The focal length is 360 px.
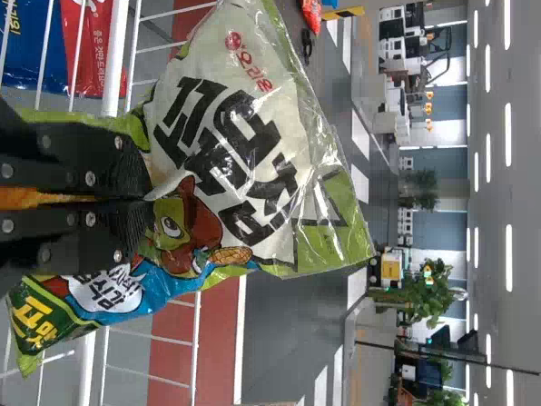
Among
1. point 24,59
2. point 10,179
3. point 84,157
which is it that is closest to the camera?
point 10,179

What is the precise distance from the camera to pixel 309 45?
4.157 ft

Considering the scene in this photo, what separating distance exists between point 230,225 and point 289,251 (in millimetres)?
38

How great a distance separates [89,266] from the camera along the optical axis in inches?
4.87

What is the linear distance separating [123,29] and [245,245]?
224 mm

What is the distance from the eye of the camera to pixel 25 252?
105 mm

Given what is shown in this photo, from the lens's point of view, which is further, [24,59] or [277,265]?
[24,59]

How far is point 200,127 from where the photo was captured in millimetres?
165

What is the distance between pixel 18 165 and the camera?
0.098m

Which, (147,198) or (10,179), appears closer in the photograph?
(10,179)

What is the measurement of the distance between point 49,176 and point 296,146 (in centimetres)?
10.8

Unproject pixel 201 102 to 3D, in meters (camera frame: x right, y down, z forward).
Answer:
(-0.032, -0.047, 0.165)

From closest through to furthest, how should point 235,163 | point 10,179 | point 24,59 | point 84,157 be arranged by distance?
point 10,179
point 84,157
point 235,163
point 24,59

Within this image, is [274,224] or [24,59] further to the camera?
[24,59]

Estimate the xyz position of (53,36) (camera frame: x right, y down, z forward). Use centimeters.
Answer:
(-16.5, -12.6, 26.7)

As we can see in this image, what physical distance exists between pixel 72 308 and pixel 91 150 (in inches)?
3.25

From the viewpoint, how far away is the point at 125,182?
14.7 cm

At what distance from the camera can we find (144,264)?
0.171 m

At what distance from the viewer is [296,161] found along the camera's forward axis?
7.04 inches

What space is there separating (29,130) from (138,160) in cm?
5.3

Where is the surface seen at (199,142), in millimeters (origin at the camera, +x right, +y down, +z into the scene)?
(-33, -28, 165)

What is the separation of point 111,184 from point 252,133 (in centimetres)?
6.6

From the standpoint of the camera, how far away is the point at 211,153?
0.533 feet
